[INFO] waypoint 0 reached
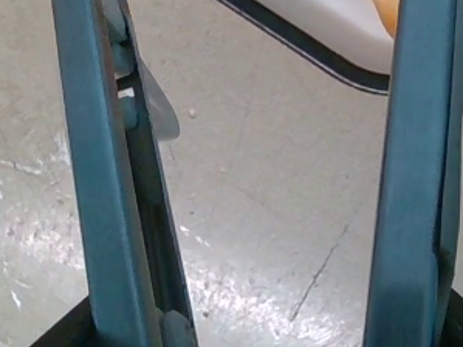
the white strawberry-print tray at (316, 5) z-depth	0.257 meters.
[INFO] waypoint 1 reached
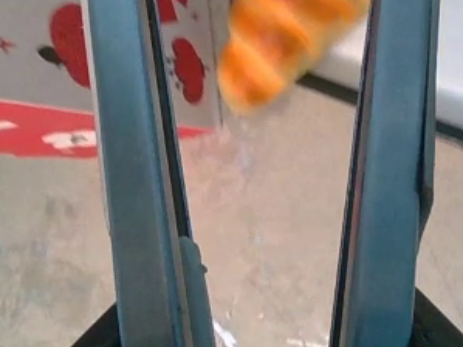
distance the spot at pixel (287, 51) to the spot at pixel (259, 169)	0.081 meters.
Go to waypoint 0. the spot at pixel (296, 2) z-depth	0.259 meters.
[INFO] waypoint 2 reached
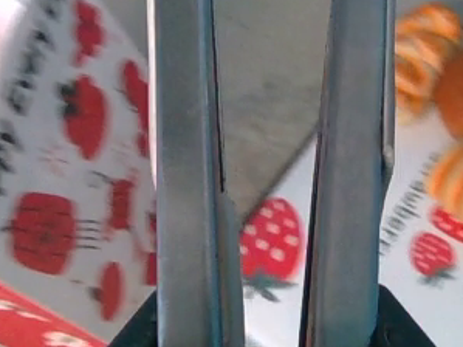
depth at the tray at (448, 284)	0.454 meters.
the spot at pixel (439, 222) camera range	0.477 meters.
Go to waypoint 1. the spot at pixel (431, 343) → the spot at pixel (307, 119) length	0.259 meters.
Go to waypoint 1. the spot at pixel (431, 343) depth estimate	0.078 meters.
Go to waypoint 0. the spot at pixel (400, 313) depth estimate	0.079 meters.
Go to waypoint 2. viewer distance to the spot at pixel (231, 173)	0.565 meters.
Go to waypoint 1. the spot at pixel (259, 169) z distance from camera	0.347 meters.
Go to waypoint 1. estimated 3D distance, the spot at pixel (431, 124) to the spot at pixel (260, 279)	0.271 meters.
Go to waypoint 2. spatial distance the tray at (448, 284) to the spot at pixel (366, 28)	0.407 meters.
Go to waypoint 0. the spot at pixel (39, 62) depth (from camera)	0.300 meters.
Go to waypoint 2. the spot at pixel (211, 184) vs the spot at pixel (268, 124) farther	The spot at pixel (268, 124).
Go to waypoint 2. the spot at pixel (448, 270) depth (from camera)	0.458 meters.
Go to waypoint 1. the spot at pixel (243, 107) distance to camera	0.312 meters.
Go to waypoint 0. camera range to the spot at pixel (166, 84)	0.285 meters.
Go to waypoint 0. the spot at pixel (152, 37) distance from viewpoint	0.283 meters.
